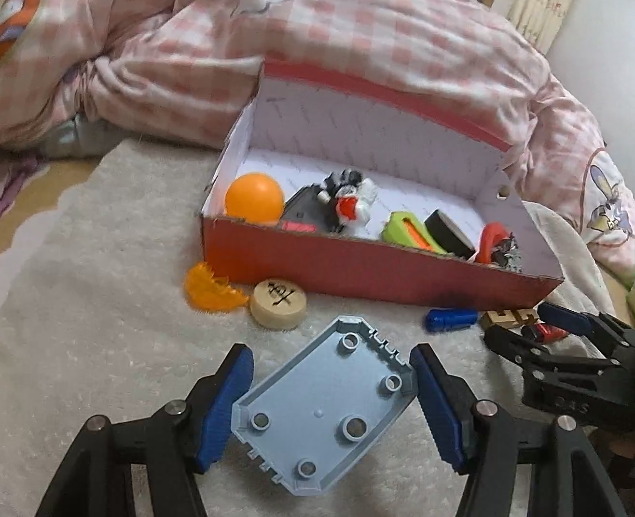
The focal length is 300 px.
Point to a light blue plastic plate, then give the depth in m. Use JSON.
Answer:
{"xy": [324, 405], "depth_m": 0.100}

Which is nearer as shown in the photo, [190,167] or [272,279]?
[272,279]

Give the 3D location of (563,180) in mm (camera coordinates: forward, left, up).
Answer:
(344, -396, 133)

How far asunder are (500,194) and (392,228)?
17.4 centimetres

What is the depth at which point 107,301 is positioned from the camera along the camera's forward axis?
137 mm

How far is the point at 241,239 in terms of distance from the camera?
0.148 meters

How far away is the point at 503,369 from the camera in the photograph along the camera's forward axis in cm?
16.9

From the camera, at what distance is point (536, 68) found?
24.9 cm

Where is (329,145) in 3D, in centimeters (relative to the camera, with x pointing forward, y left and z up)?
(28.0, -1.2, 11.3)

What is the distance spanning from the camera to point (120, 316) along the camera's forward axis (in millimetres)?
133

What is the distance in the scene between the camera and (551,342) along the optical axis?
200mm

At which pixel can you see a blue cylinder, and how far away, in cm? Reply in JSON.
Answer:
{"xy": [448, 319], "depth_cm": 18.0}

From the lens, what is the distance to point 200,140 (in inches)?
9.95

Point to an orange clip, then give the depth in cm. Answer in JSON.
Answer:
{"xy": [208, 287], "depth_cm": 14.5}

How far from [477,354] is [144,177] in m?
0.297

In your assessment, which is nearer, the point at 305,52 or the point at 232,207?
the point at 232,207

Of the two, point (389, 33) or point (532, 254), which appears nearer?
point (389, 33)

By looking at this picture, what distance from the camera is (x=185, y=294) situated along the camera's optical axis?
154mm

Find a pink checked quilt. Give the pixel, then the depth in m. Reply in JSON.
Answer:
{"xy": [275, 44], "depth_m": 0.205}

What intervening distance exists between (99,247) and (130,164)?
0.099 metres

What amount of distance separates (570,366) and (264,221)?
209 mm

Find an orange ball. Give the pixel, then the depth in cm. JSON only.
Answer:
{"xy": [254, 198], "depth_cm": 17.7}

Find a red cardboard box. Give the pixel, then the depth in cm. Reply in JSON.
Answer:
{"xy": [372, 276], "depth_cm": 17.0}
